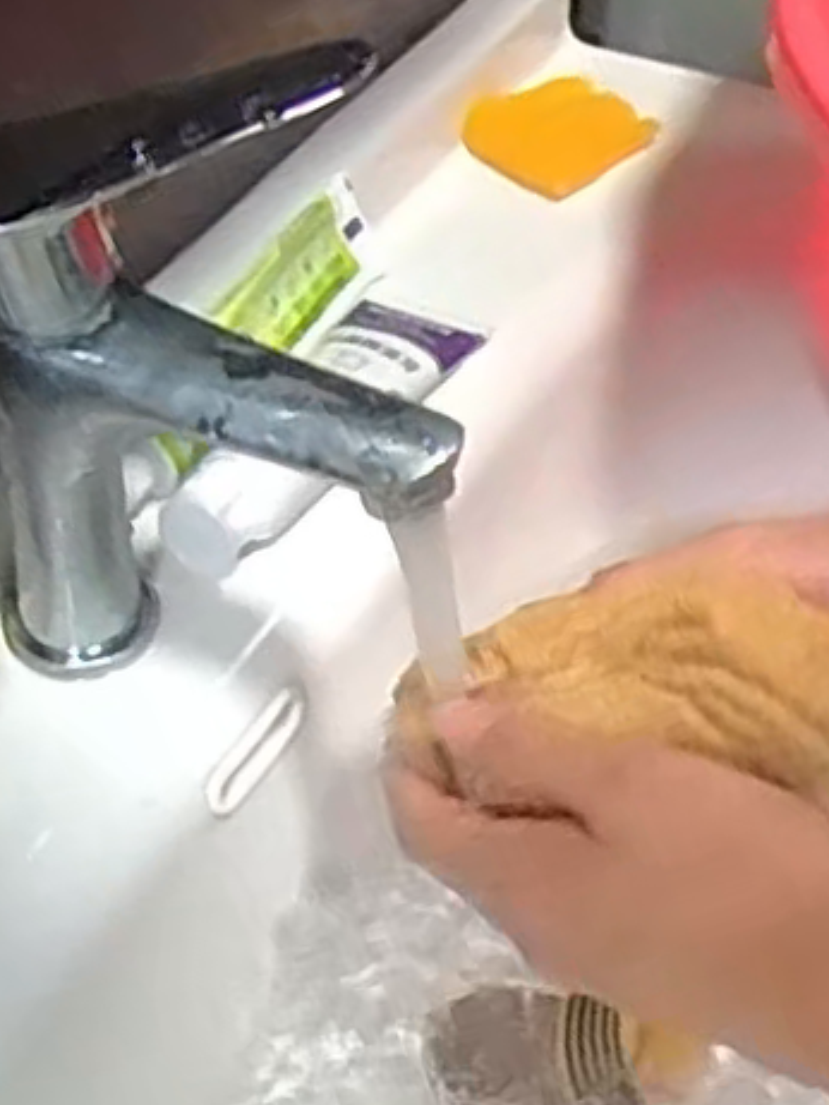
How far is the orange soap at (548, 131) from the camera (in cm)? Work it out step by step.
Opposite edges: (460, 135), (657, 135)
Actual size: about 8.6 cm
Apparent size = 657 - 460 = 197 px
Focal length: about 1440 px
Distance from the camera = focal length * actual size / apparent size = 1440 * 8.6 / 197 = 62.9 cm
